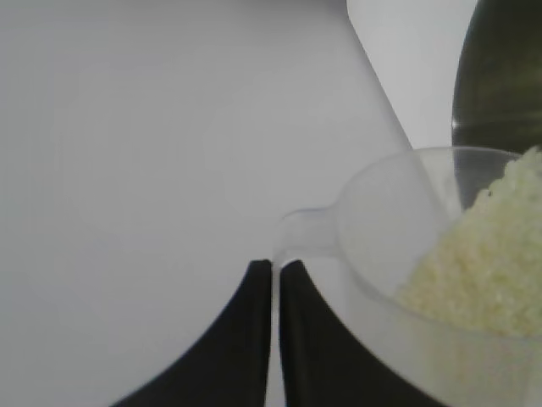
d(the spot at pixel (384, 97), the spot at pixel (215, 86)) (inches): 9.4
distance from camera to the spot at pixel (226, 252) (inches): 19.5
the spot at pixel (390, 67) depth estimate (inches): 22.8
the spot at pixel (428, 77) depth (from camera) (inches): 19.2
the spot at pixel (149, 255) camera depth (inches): 18.9
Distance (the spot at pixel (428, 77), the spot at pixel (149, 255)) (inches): 14.3
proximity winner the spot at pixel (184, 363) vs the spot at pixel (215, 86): spot at pixel (184, 363)
